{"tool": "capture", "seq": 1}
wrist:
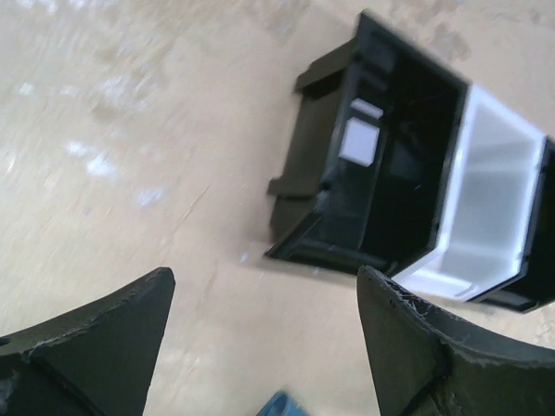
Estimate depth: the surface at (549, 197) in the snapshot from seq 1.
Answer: 41.5 cm.
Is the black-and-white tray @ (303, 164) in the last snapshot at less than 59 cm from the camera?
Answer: Yes.
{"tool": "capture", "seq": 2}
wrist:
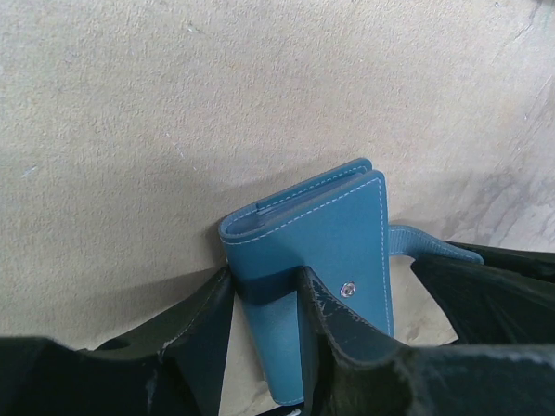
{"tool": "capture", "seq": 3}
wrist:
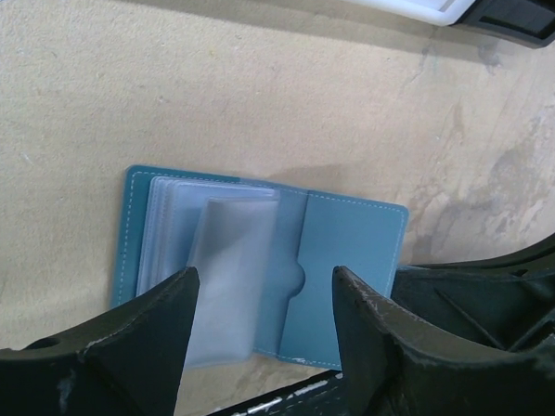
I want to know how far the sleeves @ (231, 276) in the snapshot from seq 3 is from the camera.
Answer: 17.5 cm.
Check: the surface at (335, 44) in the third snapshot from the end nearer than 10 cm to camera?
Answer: No.
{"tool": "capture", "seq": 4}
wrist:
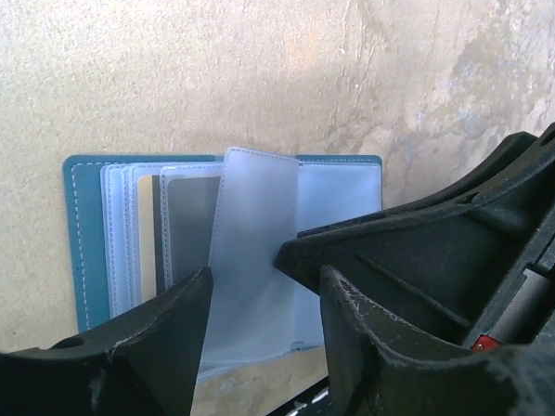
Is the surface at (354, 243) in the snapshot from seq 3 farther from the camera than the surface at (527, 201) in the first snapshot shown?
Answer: No.
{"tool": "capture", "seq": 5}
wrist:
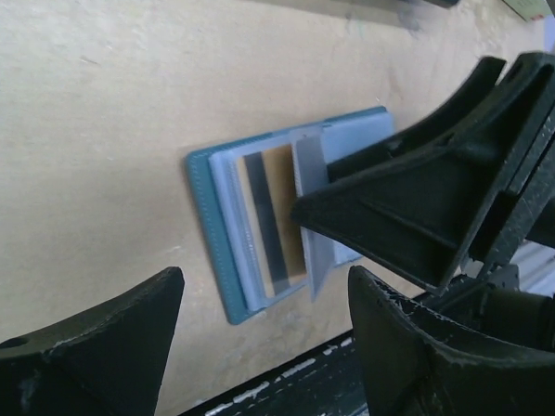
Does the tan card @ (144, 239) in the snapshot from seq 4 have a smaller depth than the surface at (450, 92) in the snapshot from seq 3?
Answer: Yes.
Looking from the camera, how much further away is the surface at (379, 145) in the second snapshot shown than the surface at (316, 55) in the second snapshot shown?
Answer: 3.2 cm.
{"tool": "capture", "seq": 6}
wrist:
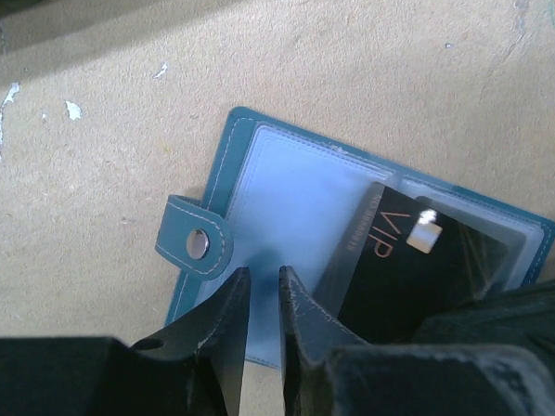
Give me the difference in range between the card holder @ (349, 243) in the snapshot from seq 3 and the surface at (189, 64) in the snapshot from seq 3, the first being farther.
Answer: 2.8 cm.
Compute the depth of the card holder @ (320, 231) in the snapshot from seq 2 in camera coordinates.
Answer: 14.3 cm.
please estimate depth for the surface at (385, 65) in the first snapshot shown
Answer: 27.7 cm.
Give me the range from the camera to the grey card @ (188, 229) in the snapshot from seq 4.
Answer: 15.3 cm.
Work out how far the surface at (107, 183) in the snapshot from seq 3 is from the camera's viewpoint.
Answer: 16.4 cm.
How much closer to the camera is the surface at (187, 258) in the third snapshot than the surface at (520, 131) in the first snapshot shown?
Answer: 16.2 cm.
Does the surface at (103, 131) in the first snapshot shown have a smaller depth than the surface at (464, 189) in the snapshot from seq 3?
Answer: Yes.
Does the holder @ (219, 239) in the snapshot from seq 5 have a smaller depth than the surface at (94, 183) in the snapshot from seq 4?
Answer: No.
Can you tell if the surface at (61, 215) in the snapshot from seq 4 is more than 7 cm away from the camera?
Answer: Yes.
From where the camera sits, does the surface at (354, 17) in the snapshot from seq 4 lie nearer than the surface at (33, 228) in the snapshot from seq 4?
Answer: No.
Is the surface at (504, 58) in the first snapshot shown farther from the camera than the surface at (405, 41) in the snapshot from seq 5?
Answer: Yes.
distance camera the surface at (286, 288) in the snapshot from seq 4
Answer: 17.9 cm.
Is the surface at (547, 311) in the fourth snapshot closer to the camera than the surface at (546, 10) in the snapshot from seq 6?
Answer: Yes.
